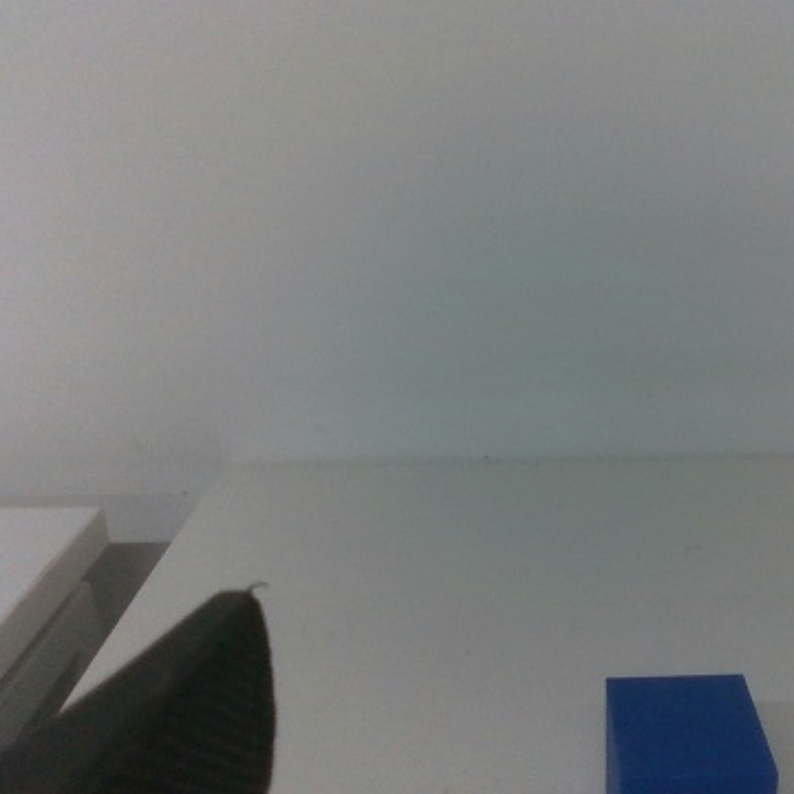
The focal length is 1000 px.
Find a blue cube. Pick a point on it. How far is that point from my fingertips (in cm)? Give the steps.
Where the fingertips would meet: pixel (573, 657), depth ~ 11.9 cm
Blue cube: pixel (689, 748), depth ~ 33.0 cm
Forward = object depth - fingertip depth = 33.0 - 11.9 = 21.1 cm
Right of the fingertips ~ 4.5 cm
Down from the fingertips ~ 8.5 cm
Straight-line distance = sqrt(forward**2 + right**2 + down**2) = sqrt(21.1**2 + 4.5**2 + 8.5**2) = 23.2 cm
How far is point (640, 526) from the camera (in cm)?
57.3
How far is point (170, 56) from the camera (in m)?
0.564
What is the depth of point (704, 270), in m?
0.608
